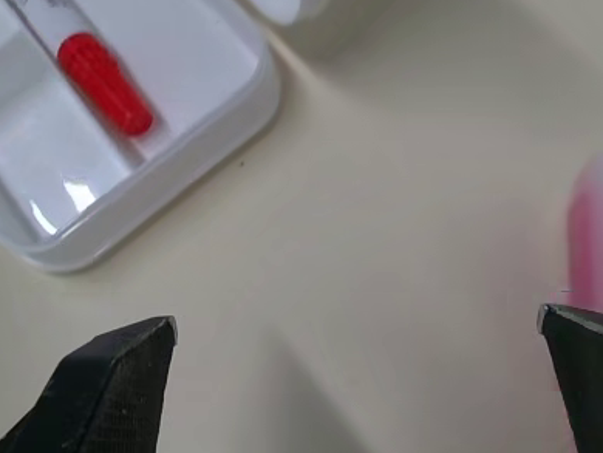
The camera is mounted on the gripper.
(1) i need the depth for the spot at (44, 169)
Solution: 0.171 m.
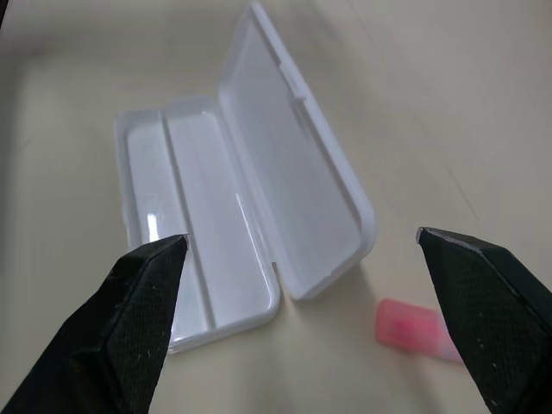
(2) i need the depth for the spot at (423, 382)
Solution: 0.204 m.
